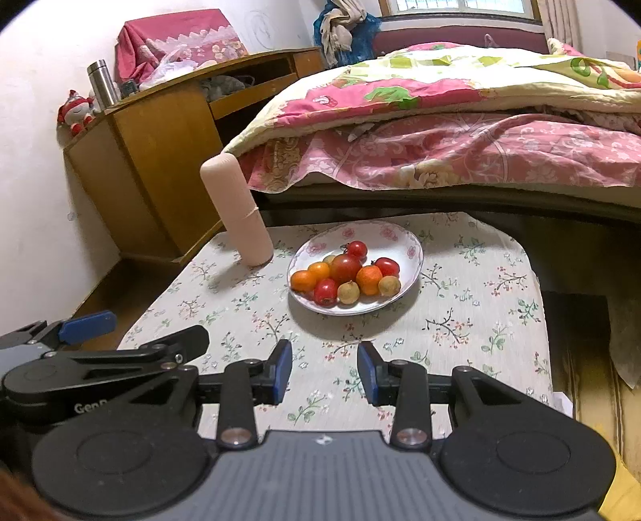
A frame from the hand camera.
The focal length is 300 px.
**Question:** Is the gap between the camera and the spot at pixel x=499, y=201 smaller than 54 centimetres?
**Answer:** yes

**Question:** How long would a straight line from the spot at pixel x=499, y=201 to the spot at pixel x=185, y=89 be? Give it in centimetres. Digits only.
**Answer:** 90.9

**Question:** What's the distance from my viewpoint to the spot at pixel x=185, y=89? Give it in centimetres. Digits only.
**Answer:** 72.3

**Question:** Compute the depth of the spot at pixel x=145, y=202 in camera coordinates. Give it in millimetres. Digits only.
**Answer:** 723

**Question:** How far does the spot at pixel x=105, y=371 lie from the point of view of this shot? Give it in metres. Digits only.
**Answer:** 0.097

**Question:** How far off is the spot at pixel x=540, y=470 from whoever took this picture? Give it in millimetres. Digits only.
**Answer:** 37

